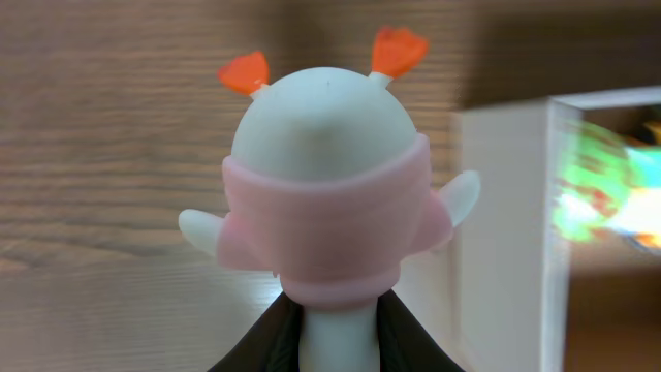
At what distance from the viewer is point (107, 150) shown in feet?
0.738

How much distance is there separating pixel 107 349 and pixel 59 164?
0.141m

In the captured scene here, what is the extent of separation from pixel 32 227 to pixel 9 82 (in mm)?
97

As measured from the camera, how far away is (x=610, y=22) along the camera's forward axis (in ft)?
0.774

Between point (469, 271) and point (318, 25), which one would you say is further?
point (469, 271)

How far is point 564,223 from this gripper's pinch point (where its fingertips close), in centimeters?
12.6

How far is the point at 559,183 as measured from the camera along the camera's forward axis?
14.8 cm

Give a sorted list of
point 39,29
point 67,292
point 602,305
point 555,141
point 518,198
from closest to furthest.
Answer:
point 555,141 < point 518,198 < point 39,29 < point 67,292 < point 602,305

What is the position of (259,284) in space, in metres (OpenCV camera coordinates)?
(-0.055, 0.073, 0.251)

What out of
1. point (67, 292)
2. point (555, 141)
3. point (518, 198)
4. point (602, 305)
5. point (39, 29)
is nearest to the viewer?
point (555, 141)

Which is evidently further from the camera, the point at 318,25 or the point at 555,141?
the point at 318,25

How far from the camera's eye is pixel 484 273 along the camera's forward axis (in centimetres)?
22.7

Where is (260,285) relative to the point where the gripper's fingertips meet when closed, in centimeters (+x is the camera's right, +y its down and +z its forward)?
(-5.3, 4.0, 15.6)

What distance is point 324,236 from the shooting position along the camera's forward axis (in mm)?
73

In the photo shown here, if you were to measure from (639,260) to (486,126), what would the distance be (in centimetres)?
19.5

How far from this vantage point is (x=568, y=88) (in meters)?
0.242

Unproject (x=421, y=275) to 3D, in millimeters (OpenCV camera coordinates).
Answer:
(69, 69, 261)

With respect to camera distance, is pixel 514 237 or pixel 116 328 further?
pixel 116 328

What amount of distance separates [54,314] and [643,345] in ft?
1.539

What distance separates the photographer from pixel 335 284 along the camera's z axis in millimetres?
75

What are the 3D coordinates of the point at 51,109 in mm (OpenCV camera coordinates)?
(-184, -51, 217)

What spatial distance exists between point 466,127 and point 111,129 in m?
0.244

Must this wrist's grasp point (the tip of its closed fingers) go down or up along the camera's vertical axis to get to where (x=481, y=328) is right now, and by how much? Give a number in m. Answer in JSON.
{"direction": "down", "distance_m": 0.069}

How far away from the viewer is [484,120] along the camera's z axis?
0.689ft

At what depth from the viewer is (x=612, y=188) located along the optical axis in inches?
6.17

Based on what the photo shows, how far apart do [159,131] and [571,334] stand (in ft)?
1.180

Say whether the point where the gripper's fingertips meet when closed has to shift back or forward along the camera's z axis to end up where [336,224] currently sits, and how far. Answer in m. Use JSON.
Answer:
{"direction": "back", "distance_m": 0.022}
